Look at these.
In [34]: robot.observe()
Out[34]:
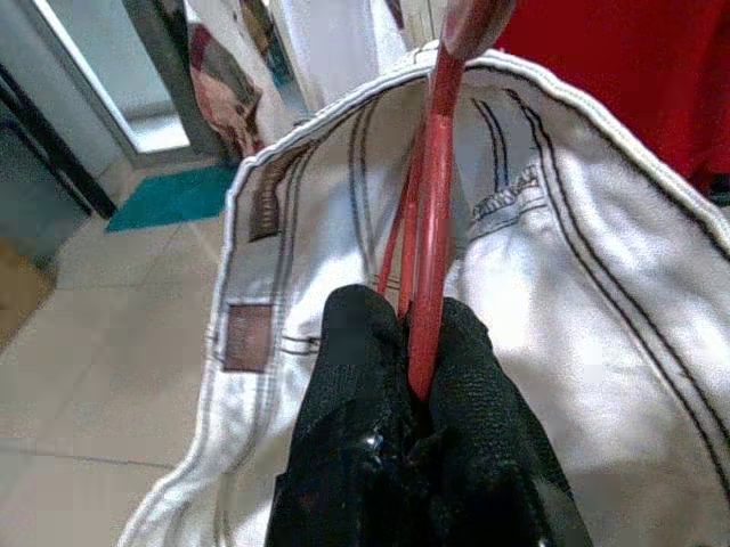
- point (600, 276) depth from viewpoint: 110 mm
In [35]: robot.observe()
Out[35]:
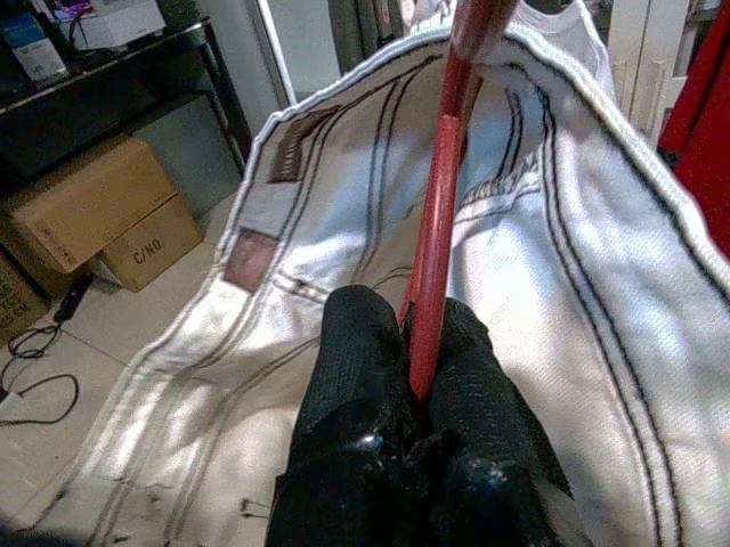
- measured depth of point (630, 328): 99 mm
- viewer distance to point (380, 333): 72 mm
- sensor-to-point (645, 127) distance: 928 mm
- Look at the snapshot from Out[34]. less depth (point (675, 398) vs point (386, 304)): point (386, 304)
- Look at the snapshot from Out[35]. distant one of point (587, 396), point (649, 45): point (649, 45)
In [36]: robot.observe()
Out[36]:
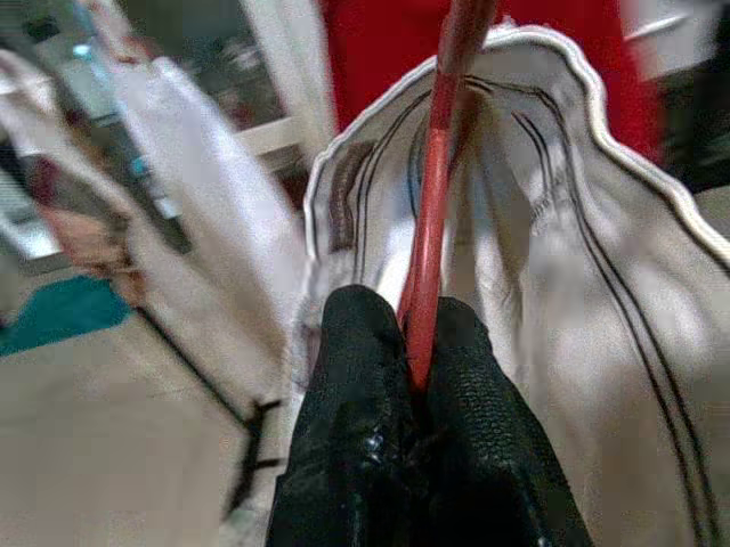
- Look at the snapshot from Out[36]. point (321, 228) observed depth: 179 mm
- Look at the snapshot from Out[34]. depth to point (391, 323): 76 mm
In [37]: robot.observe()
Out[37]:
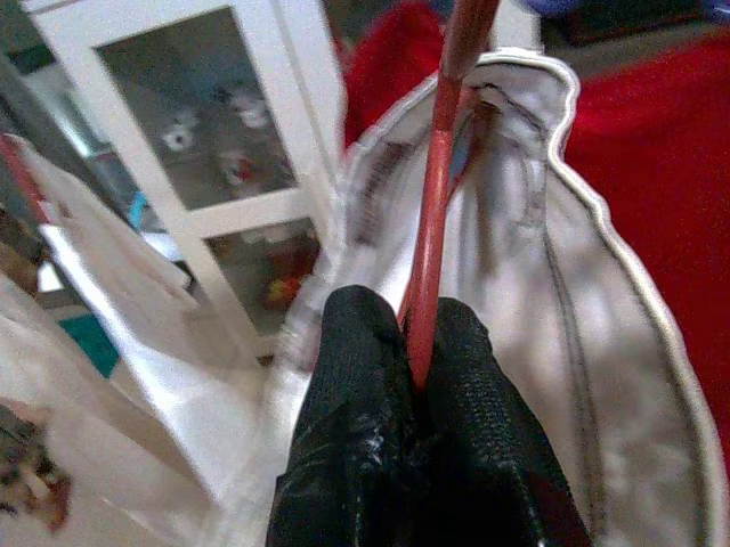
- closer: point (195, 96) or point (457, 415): point (457, 415)
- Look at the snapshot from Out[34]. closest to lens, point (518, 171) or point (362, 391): point (362, 391)
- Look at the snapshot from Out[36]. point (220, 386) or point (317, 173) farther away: point (220, 386)
